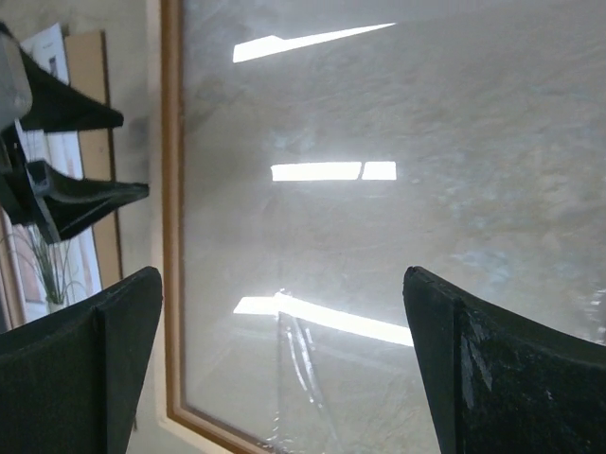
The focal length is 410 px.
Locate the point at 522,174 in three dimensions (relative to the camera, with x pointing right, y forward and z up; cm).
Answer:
(11.5, 22.1, 2.8)

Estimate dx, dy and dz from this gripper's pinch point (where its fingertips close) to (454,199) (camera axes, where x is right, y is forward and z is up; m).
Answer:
(0.094, 0.090, 0.034)

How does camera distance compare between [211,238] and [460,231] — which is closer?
[460,231]

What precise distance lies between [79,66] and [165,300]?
0.24m

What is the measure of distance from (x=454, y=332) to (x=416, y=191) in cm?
15.3

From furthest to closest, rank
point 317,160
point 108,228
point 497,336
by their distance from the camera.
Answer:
1. point 108,228
2. point 317,160
3. point 497,336

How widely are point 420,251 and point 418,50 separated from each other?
0.382 feet

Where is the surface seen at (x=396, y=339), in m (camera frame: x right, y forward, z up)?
(0.060, 0.269, -0.073)

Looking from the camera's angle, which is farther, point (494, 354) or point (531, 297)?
point (531, 297)

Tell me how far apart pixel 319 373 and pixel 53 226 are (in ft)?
0.70

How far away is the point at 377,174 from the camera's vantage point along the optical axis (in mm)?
259

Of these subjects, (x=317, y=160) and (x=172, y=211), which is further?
(x=172, y=211)

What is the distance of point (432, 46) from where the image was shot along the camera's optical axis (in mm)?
233

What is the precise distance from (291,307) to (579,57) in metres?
0.23

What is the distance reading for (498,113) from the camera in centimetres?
22.2

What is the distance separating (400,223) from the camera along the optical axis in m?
0.26

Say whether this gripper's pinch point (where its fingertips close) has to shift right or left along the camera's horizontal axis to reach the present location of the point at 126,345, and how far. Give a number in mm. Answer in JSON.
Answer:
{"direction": "left", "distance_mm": 42}

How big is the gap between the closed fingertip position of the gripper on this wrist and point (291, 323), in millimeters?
169

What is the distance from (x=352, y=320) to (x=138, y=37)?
289 mm

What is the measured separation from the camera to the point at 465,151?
0.23 meters

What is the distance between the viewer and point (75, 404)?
8.6 centimetres

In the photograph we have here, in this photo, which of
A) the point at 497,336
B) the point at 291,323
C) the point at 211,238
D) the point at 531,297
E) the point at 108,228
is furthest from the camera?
the point at 108,228

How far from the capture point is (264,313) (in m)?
0.32

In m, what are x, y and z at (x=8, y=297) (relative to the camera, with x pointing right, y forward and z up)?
(-0.390, 0.523, -0.093)

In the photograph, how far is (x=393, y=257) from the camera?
26.2cm

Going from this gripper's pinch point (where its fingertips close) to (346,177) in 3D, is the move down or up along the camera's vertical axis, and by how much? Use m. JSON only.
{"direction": "up", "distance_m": 0.050}

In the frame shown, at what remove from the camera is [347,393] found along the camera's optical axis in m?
0.29
